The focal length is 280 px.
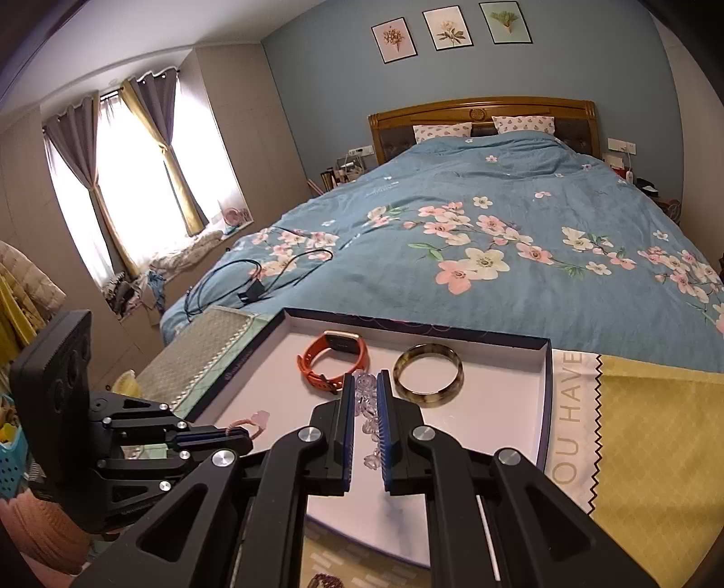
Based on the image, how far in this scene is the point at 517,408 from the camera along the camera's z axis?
188 mm

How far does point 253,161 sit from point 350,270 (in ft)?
7.502

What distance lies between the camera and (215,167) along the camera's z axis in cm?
204.6

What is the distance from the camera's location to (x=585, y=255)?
0.459m

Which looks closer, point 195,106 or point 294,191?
point 195,106

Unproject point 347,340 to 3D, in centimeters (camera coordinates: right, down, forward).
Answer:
(-1.6, 2.6, 27.3)

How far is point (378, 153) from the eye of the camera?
2.071m

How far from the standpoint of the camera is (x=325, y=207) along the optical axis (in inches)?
46.45

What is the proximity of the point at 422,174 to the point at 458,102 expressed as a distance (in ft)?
3.583

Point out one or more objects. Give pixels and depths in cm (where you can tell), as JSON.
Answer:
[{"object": "orange watch", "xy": [333, 358], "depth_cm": 28.9}, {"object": "clear bead bracelet", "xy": [369, 407]}, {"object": "shallow white tray", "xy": [498, 407], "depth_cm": 19.5}, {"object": "brown bangle", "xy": [428, 376]}, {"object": "pale pink charm", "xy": [259, 419], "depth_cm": 24.7}, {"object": "black cable", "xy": [253, 277]}]

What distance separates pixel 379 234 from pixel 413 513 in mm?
568

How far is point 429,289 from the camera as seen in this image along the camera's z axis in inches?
17.65

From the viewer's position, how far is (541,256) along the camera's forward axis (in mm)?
477

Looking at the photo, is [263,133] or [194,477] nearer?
[194,477]

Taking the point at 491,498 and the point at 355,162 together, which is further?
the point at 355,162

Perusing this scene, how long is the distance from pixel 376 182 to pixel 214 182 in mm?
1818

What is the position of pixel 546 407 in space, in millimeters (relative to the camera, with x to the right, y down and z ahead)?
(129, 66, 157)

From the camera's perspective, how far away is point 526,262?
0.454 meters
